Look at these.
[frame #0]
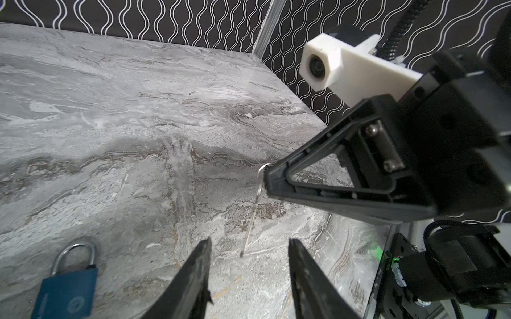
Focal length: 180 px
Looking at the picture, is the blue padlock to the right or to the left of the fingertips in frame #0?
left
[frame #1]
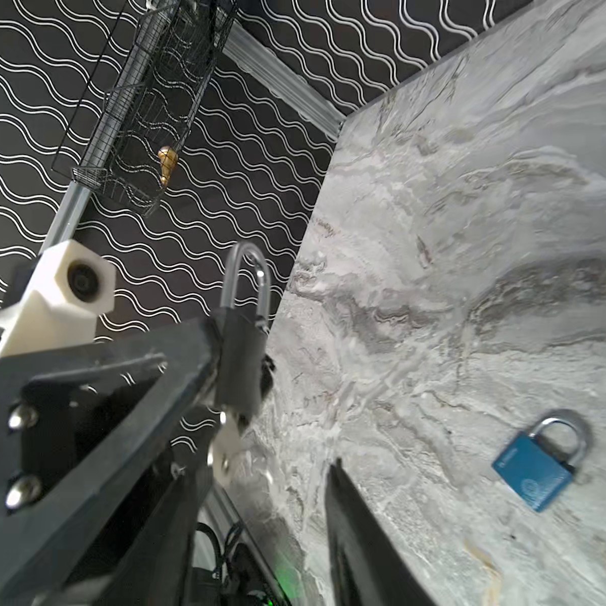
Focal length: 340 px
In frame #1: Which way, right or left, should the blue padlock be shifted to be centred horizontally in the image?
left
